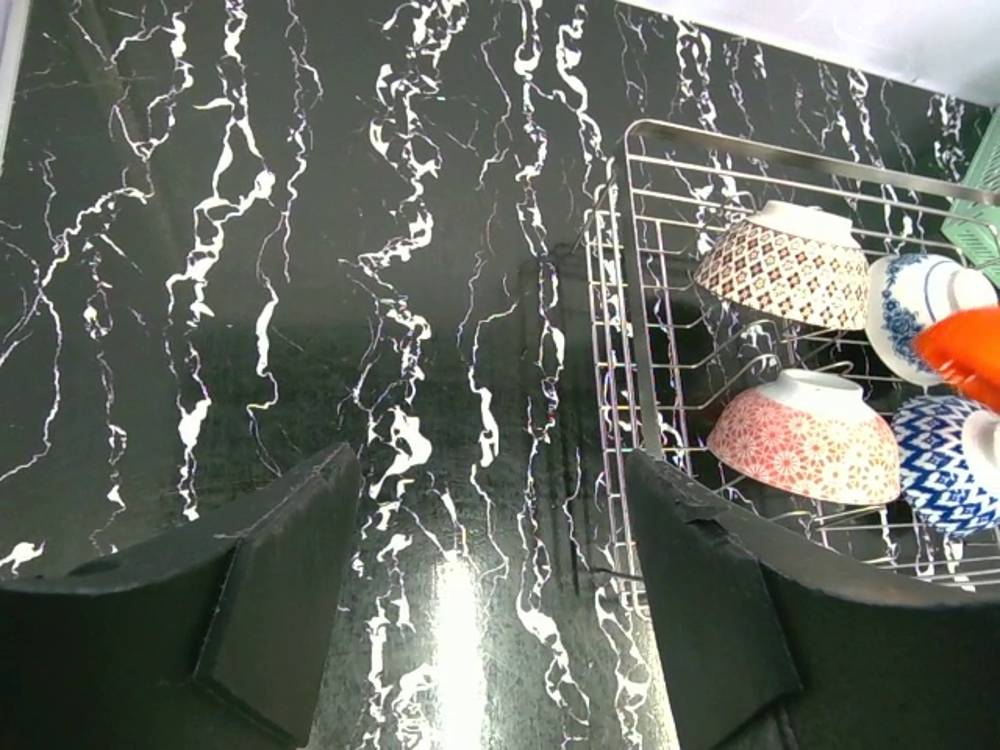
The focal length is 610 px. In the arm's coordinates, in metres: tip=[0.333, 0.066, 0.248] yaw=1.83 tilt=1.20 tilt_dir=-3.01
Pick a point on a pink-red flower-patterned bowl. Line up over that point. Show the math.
Pink-red flower-patterned bowl: at (800, 433)
Spot straight below the gripper: (371, 527)
Error right in the picture: about 0.228 m
Error up in the picture: about 0.052 m
Picture right, in the arm's axes = (cos(yaw), sin(yaw)) = (cos(1.83), sin(1.83)) = (-0.256, 0.967)
Picture up, in the arm's axes = (-sin(yaw), cos(yaw)) = (-0.967, -0.256)
Move = error right * picture right + error up * picture up = 0.228 * (-0.256, 0.967) + 0.052 * (-0.967, -0.256) = (-0.109, 0.207) m
Target = tip + move = (0.333, 0.066) + (-0.109, 0.207) = (0.224, 0.273) m
Length of the move = sqrt((-0.109)^2 + 0.207^2) = 0.234 m
Lined up before the move (within 0.02 m)? 0.234 >= 0.02, so no
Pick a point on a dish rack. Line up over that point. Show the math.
Dish rack: at (678, 350)
Spot straight below the gripper: (371, 527)
Error right in the picture: about 0.226 m
Error up in the picture: about 0.142 m
Picture right, in the arm's axes = (cos(yaw), sin(yaw)) = (cos(1.83), sin(1.83)) = (-0.256, 0.967)
Picture up, in the arm's axes = (-sin(yaw), cos(yaw)) = (-0.967, -0.256)
Move = error right * picture right + error up * picture up = 0.226 * (-0.256, 0.967) + 0.142 * (-0.967, -0.256) = (-0.195, 0.182) m
Target = tip + move = (0.333, 0.066) + (-0.195, 0.182) = (0.138, 0.248) m
Length of the move = sqrt((-0.195)^2 + 0.182^2) = 0.267 m
Lined up before the move (within 0.02 m)? 0.267 >= 0.02, so no
